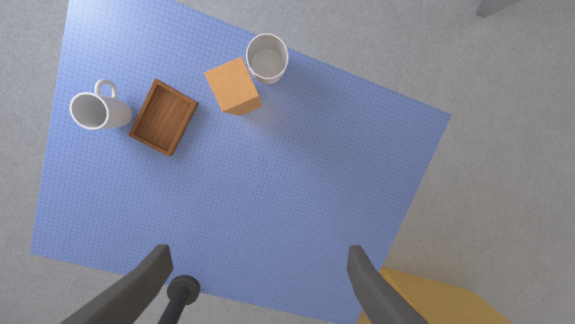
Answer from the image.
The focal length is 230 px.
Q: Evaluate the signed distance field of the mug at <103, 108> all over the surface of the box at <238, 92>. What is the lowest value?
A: 23.8 centimetres
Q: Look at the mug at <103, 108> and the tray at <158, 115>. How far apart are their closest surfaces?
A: 1.6 centimetres
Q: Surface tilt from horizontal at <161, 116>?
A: 0°
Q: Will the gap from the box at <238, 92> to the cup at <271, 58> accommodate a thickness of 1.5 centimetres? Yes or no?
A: no
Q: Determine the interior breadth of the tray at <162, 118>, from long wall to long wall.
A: 8.6 centimetres
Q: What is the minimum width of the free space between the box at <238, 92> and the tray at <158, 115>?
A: 8.0 centimetres
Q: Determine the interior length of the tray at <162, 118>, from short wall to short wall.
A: 13.4 centimetres
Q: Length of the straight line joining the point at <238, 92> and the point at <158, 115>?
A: 32.7 centimetres
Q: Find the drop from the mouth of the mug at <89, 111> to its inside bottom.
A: 9.4 centimetres
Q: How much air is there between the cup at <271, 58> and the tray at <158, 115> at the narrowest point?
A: 15.0 centimetres
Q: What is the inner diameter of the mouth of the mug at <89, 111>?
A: 6.7 centimetres
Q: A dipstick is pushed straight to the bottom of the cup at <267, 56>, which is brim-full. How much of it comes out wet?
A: 8.6 centimetres
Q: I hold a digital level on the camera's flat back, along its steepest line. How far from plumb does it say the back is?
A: 79°
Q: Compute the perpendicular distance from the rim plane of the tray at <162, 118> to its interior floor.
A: 1.5 centimetres
